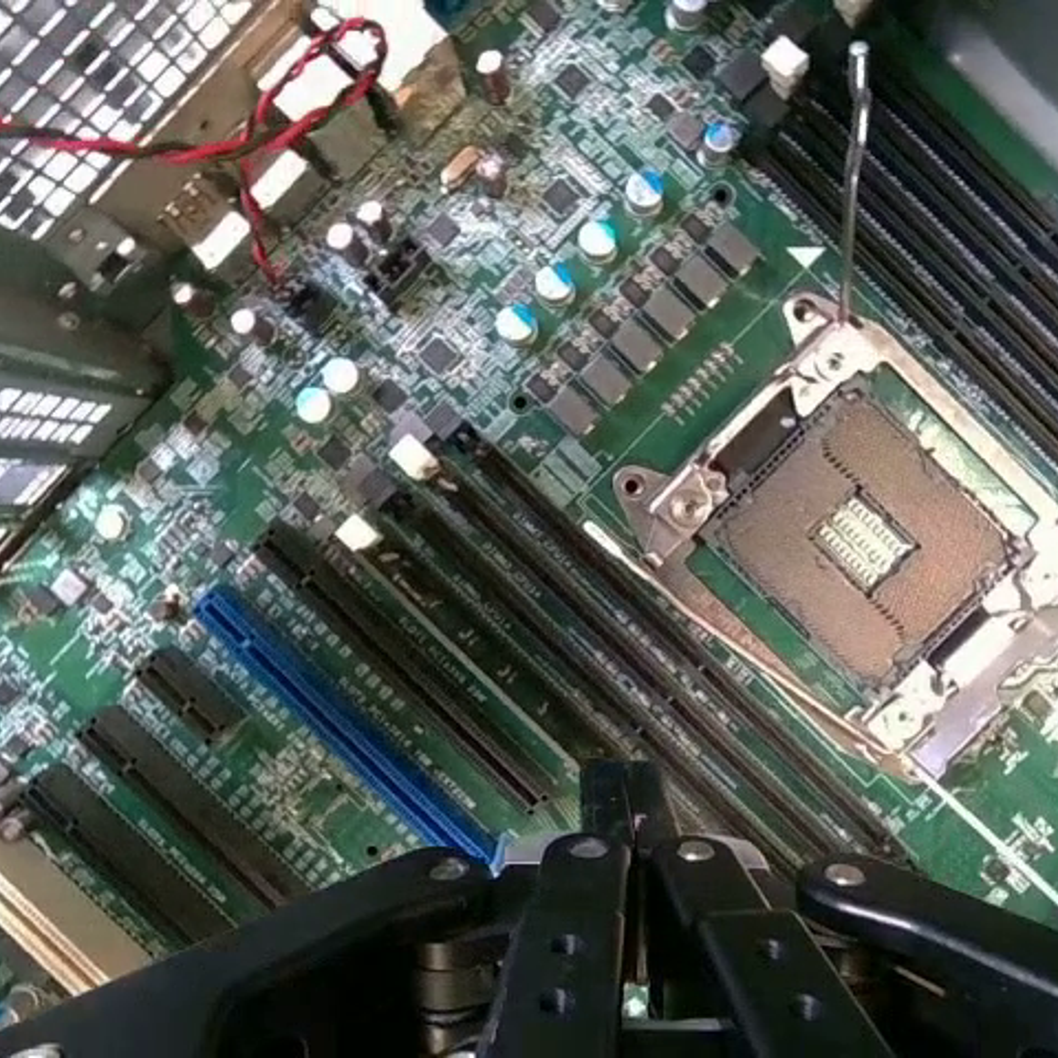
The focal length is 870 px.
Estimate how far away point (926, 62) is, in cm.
19.6
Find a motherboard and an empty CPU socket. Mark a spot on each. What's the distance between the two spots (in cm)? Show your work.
Motherboard: pixel (578, 331), depth ~ 20.2 cm
Empty CPU socket: pixel (865, 532), depth ~ 20.2 cm
Difference across the image ~ 8.1 cm
Depth difference = 20.2 - 20.2 = 0.0 cm
Straight-line distance = sqrt(difference across the image**2 + depth difference**2) = sqrt(8.1**2 + 0.0**2) = 8.1 cm
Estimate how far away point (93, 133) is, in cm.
15.5
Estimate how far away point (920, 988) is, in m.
0.09
